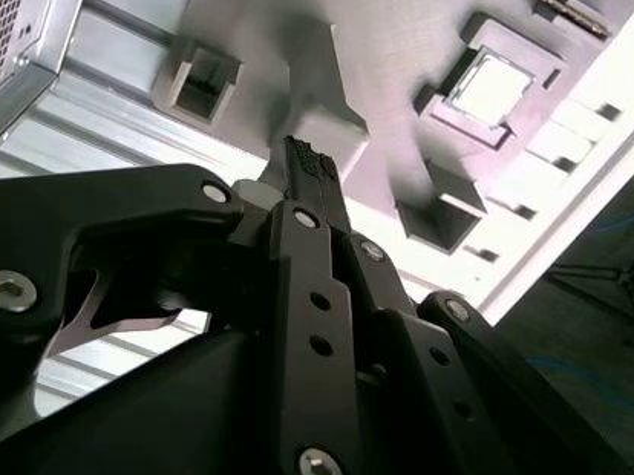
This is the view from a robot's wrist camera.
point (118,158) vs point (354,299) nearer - Point (354,299).
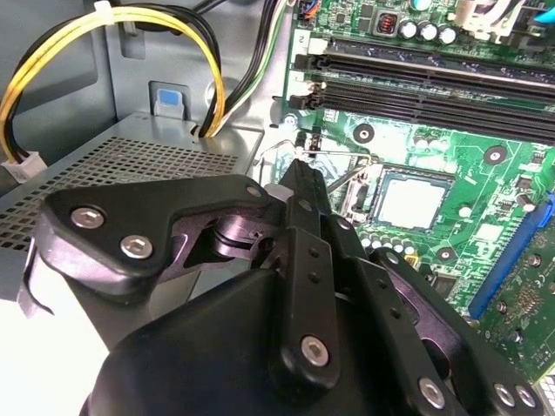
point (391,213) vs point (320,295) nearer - Point (320,295).
